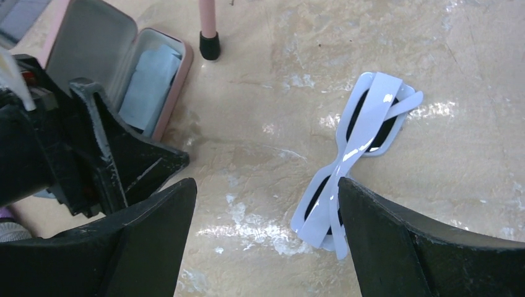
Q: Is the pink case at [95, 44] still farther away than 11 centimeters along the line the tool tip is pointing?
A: yes
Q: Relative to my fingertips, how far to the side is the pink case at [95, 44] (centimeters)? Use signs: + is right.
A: -17.0
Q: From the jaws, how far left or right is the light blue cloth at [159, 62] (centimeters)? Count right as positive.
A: -11.3
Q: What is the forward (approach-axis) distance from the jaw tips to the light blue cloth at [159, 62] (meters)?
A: 0.183
